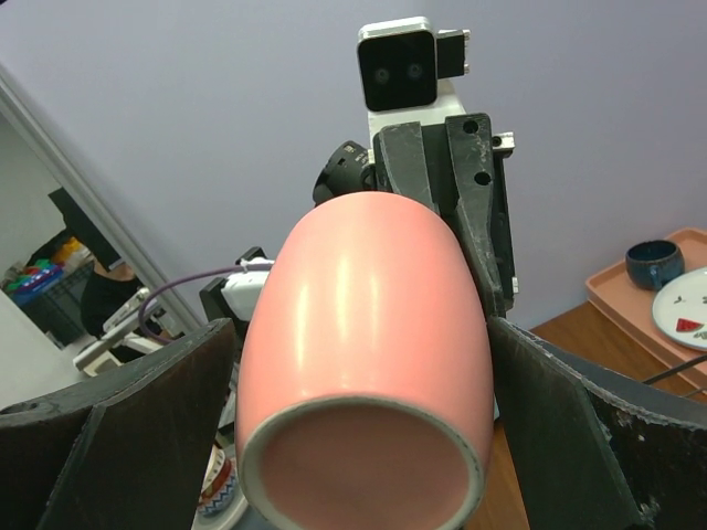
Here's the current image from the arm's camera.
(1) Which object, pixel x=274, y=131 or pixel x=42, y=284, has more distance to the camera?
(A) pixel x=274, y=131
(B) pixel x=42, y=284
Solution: (B)
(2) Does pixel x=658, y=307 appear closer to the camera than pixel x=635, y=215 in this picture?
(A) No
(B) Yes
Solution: (B)
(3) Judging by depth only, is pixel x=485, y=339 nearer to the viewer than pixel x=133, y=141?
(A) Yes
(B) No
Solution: (A)
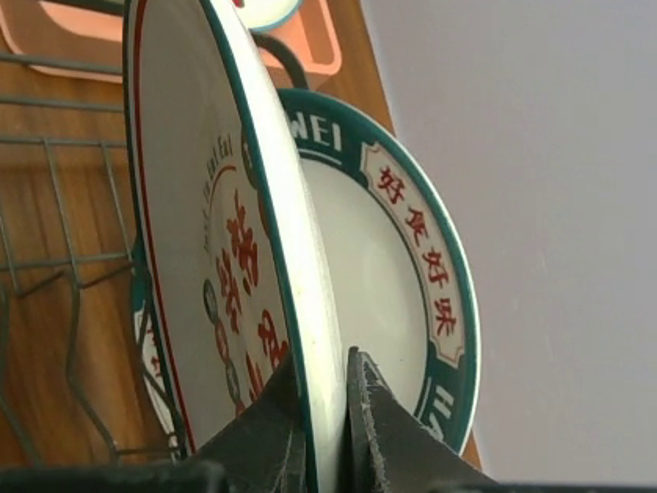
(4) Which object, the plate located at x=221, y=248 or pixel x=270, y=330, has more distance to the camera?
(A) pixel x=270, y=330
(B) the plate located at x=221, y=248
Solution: (B)
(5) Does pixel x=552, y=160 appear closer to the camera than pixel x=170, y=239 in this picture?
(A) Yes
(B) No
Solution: (B)
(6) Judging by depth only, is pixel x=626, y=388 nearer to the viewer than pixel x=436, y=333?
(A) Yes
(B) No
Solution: (B)
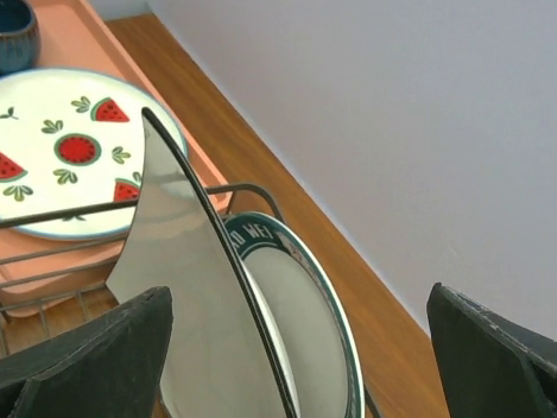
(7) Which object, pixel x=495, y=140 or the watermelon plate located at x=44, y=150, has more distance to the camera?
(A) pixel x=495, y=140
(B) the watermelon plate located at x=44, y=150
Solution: (B)
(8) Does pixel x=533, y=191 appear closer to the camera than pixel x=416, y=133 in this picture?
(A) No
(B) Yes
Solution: (B)
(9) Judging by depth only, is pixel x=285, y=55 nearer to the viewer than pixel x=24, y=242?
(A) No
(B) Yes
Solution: (A)
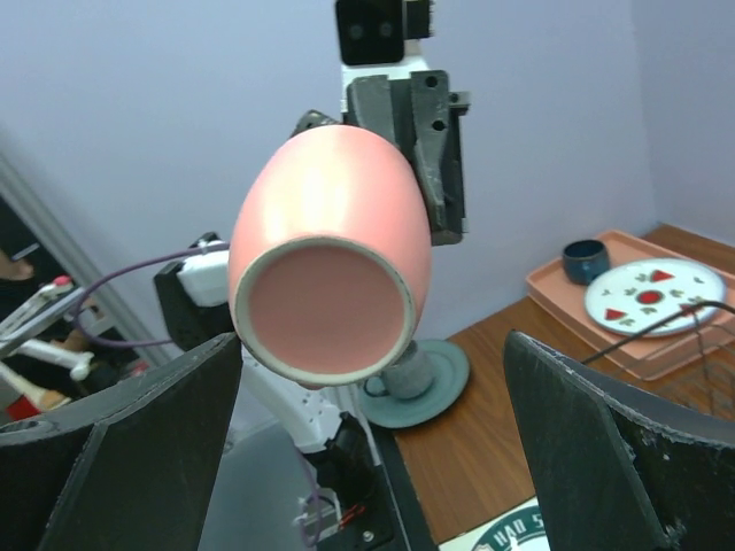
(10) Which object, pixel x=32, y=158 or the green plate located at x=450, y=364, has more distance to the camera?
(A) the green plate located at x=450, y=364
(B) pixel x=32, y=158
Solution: (A)
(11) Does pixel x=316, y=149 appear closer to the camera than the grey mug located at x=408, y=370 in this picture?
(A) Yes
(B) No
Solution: (A)
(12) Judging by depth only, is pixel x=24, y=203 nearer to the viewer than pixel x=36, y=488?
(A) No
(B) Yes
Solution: (A)
